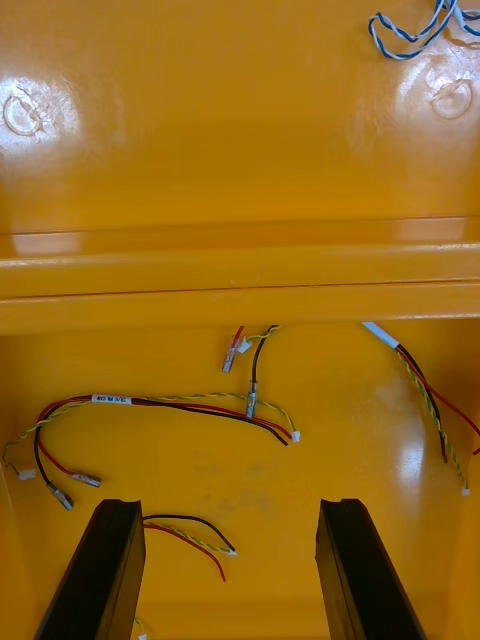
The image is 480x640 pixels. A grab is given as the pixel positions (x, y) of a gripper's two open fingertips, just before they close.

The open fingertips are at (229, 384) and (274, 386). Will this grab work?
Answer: Yes

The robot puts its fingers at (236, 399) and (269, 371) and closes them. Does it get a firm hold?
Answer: No

